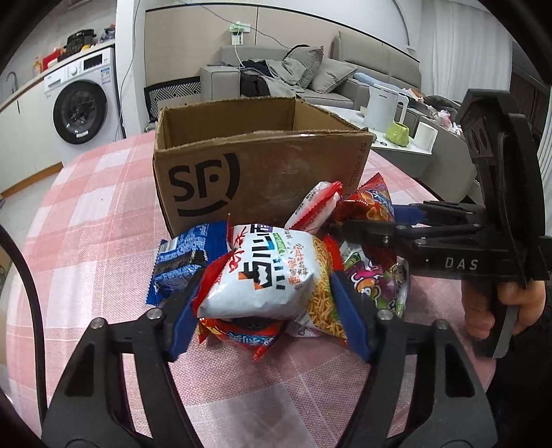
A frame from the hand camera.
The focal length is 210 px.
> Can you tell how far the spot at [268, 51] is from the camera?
Around 1.609 m.
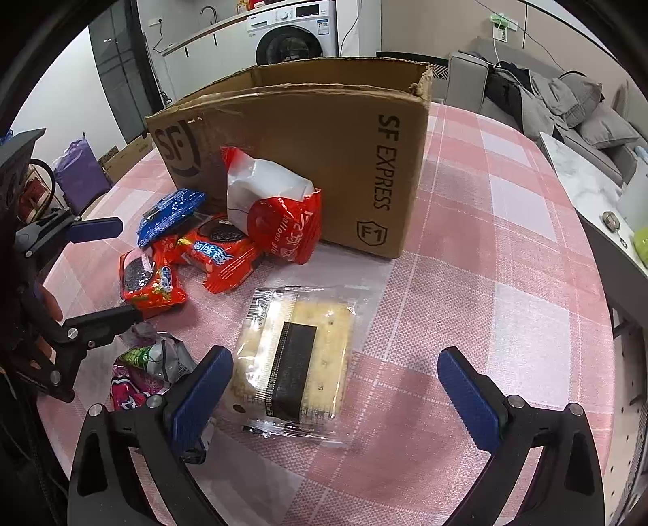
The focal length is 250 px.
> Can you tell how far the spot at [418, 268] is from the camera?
Around 0.154 m.
